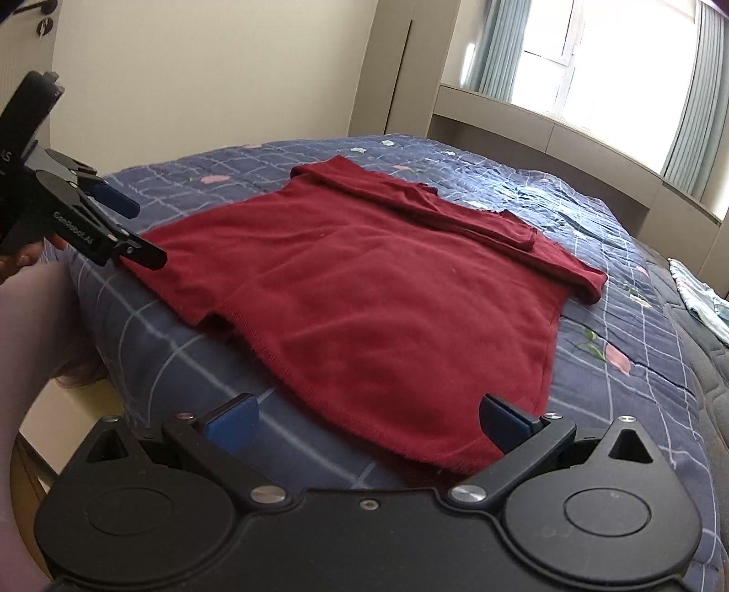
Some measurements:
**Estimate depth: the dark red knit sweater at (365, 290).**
26.0 centimeters

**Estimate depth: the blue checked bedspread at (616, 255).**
61.7 centimeters

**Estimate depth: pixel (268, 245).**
33.3 centimeters

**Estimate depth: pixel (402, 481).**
14.9 centimeters

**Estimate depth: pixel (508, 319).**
28.6 centimeters

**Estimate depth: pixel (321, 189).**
48.5 centimeters

